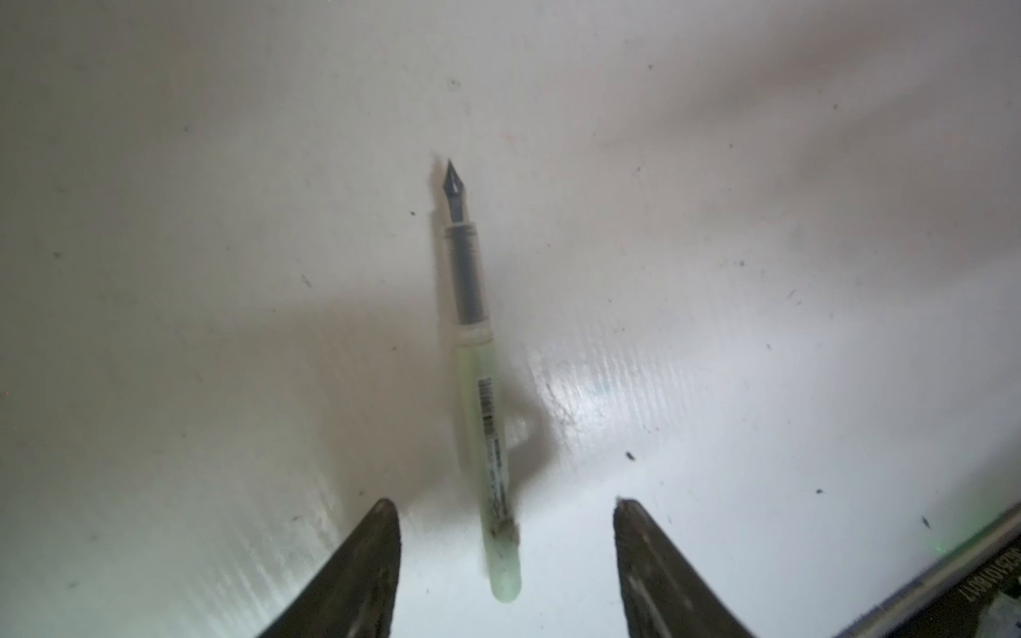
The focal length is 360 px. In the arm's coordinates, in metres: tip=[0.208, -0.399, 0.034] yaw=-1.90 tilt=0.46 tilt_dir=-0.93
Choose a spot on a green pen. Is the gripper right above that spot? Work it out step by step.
Green pen: pixel (480, 397)
Spot straight below the gripper: (488, 479)
Gap right in the image ~ -0.002 m
Gap up in the image ~ 0.026 m
Image right, in the arm's axes = (cos(yaw), sin(yaw)) = (cos(-1.90), sin(-1.90)) = (-0.323, -0.946)
Image up, in the arm's axes = (-sin(yaw), cos(yaw)) = (0.946, -0.323)
Move = gap right * image right + gap up * image up = -0.002 * (-0.323, -0.946) + 0.026 * (0.946, -0.323) = (0.025, -0.007) m
New position = tip + move = (0.208, -0.399) + (0.025, -0.007) = (0.233, -0.406) m
Distance to move = sqrt(0.025**2 + (-0.007)**2) = 0.026 m
Lined up (within 0.02 m)? 0.026 >= 0.02, so no
